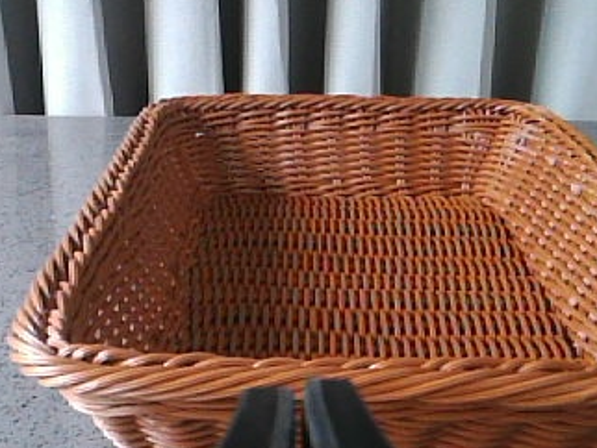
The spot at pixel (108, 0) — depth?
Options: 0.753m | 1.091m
0.753m
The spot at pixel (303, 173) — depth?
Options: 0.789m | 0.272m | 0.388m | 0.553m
0.553m
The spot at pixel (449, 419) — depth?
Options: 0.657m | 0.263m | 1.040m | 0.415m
0.263m
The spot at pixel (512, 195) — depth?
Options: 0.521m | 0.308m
0.521m
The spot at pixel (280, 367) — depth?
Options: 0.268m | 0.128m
0.268m
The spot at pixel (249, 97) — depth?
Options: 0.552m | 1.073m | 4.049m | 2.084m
0.552m
